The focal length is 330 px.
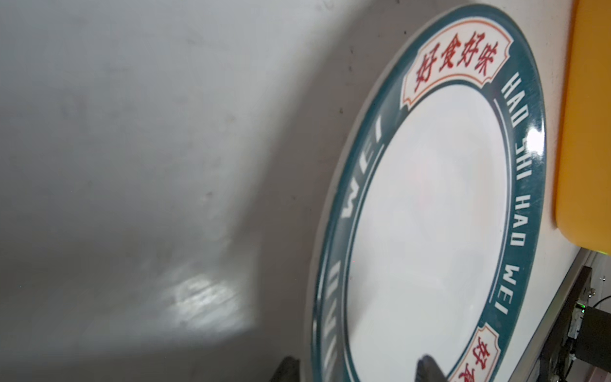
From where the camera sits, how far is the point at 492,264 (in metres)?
0.183

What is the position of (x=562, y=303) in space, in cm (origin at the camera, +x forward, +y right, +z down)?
(35.0, 30.7, 12.6)

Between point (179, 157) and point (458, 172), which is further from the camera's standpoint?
point (458, 172)

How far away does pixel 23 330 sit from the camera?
6.4 centimetres

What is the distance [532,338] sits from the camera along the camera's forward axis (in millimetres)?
299

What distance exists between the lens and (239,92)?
0.247 ft

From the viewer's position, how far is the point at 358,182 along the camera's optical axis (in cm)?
8.2

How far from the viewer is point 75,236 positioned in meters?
0.065

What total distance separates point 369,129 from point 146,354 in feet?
0.220

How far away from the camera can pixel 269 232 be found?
89 mm

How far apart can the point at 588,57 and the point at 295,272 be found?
27.0 cm

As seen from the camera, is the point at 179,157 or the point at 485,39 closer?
the point at 179,157

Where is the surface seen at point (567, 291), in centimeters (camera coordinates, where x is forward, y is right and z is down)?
(36.4, 32.7, 11.7)

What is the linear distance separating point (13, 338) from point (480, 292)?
0.627ft

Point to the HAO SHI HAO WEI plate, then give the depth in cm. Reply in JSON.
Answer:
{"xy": [427, 211], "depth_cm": 13.1}

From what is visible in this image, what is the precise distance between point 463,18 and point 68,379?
0.128m

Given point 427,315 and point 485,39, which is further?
point 427,315

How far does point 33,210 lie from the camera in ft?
0.199
